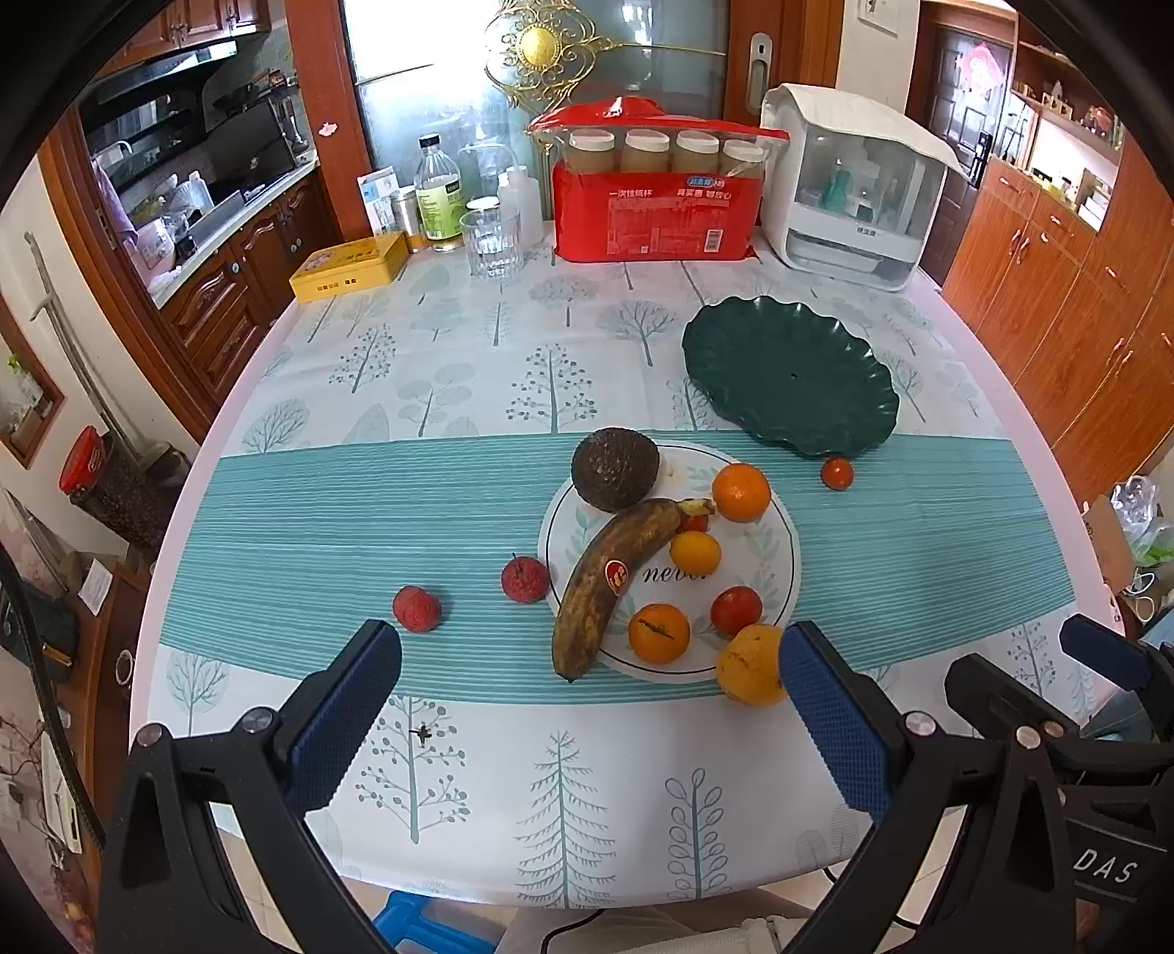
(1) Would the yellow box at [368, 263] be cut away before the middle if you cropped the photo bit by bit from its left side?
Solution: yes
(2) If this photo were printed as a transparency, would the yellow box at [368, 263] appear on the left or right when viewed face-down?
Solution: right
